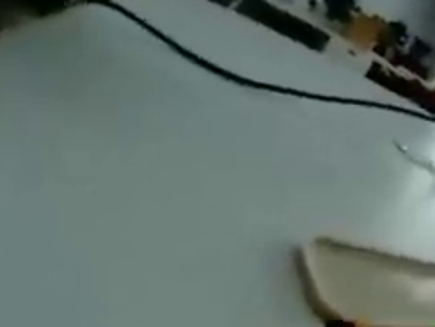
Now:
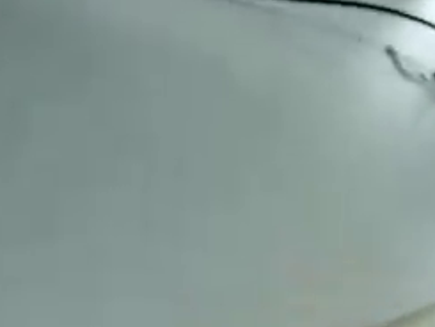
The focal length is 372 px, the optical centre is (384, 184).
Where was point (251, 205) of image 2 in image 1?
[291, 192]
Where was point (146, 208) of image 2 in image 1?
[216, 172]
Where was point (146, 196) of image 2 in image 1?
[216, 167]
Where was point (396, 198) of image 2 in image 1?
[408, 221]
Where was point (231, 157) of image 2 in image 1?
[277, 167]
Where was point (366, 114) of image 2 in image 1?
[381, 173]
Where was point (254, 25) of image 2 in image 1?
[290, 110]
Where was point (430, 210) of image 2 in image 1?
out of view
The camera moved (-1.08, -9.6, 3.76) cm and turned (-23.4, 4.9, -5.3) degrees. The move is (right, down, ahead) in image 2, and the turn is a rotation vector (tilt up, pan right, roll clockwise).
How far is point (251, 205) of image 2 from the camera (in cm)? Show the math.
In image 1: (291, 192)
Lens distortion: too large to triangulate
Depth by eye ≈ 15.7 cm
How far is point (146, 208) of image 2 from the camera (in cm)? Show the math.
In image 1: (216, 172)
Lens distortion: too large to triangulate
Depth by eye ≈ 12.0 cm
